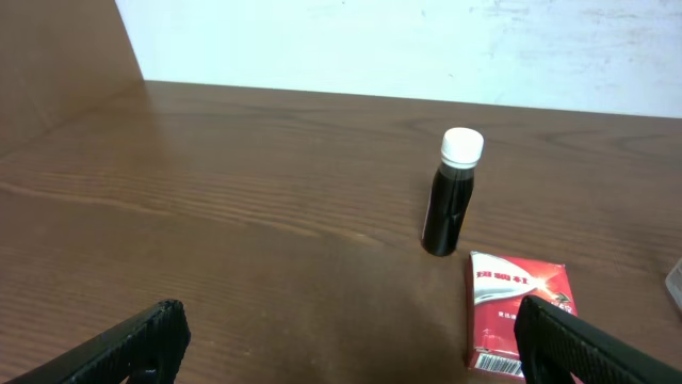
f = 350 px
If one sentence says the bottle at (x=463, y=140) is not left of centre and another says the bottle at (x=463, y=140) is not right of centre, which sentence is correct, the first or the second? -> the first
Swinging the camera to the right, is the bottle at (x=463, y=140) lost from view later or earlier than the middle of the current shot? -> later
